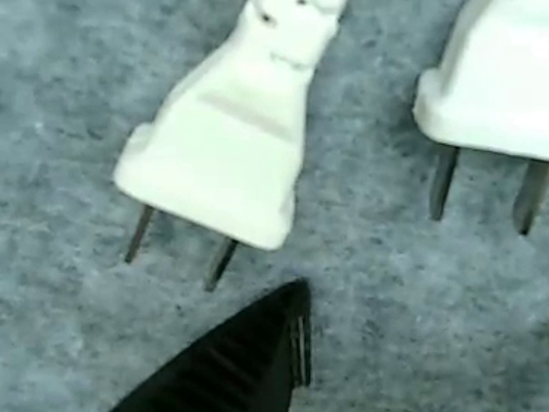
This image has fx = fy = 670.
In terms of distance from the camera, does pixel (x=151, y=182) exceed pixel (x=476, y=264)? True or false?
false

In terms of distance from the camera, does pixel (x=179, y=229) exceed pixel (x=154, y=139)? True or false?
true

how far between pixel (x=182, y=369) and pixel (x=151, y=182)
Give it in centimetres.
approx. 3.2 centimeters

How far into the scene is pixel (x=182, y=369), counting from the camera (centimetres)?
approx. 10.3 centimeters

Guess how far pixel (x=348, y=60) is from the lens. Give it in centimetres.
approx. 8.7 centimeters

How far does pixel (x=217, y=102) lie from the point of view of this shot (centimetres)?
approx. 8.4 centimeters

Pixel (x=179, y=229) to pixel (x=476, y=264), how far (centimetres)?
approx. 4.8 centimeters

